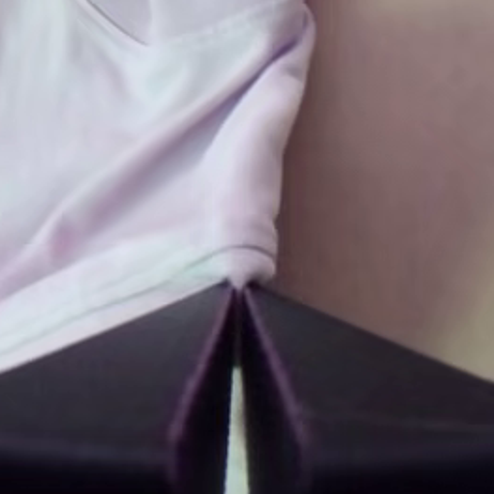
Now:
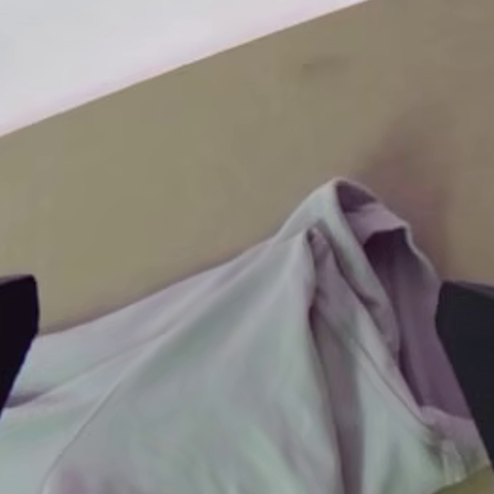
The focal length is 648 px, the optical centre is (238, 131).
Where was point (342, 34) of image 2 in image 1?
out of view
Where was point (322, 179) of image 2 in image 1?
out of view
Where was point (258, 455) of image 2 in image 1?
out of view
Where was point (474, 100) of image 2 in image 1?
out of view
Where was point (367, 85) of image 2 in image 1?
out of view
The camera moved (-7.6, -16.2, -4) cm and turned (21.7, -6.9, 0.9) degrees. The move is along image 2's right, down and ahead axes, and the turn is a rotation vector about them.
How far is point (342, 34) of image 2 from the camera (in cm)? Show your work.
In image 1: out of view, so can't triangulate
Depth ≈ 41.8 cm
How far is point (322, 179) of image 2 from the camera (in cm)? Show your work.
In image 1: out of view, so can't triangulate
Depth ≈ 37.6 cm
